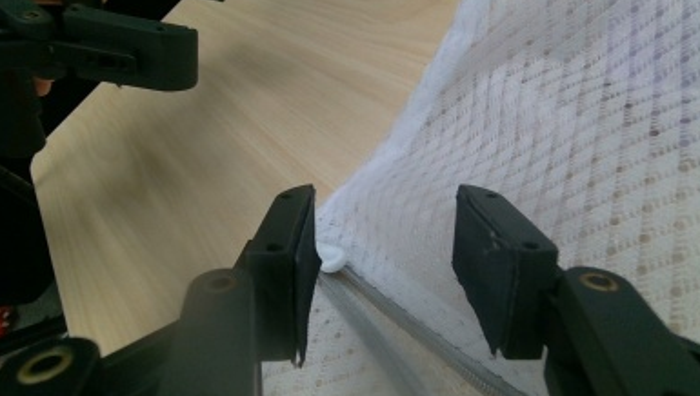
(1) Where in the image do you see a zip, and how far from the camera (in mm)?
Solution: (419,335), 126 millimetres
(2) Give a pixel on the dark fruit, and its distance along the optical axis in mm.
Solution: This image doesn't seem to have a dark fruit in it.
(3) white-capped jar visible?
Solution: no
